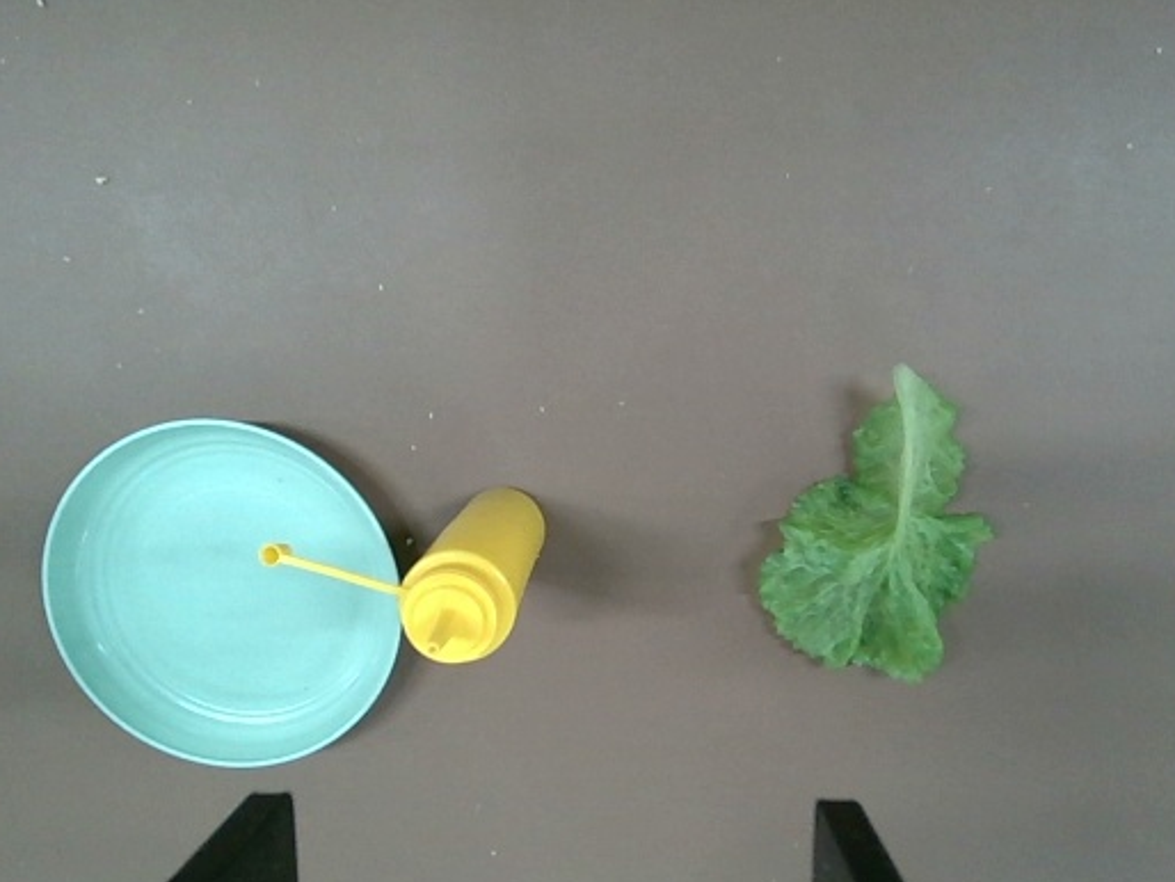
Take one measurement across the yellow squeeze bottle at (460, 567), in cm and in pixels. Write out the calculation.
True size ≈ 4.2 cm
Edge pixels: (428, 551), (520, 597)
Apparent size = √((520 − 428)² + (597 − 551)²) = 103 px
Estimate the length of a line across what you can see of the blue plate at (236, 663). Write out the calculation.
True size ≈ 19.6 cm
Edge pixels: (220, 421), (220, 764)
Apparent size = 764 − 421 = 343 px
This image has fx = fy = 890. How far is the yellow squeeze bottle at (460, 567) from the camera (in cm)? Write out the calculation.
Depth = focal length × true size ÷ apparent size = 890 × 4.2 ÷ 103 = 36.3 cm
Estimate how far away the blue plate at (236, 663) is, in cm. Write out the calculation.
Depth = focal length × true size ÷ apparent size = 890 × 19.6 ÷ 343 = 50.9 cm
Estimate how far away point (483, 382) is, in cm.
47.7
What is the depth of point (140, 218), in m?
0.46
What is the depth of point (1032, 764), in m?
0.51
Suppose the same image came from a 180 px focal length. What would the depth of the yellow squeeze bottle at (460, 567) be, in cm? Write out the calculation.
Depth = focal length × true size ÷ apparent size = 180 × 4.2 ÷ 103 = 7.3 cm
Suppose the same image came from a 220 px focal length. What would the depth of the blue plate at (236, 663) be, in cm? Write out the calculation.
Depth = focal length × true size ÷ apparent size = 220 × 19.6 ÷ 343 = 12.6 cm
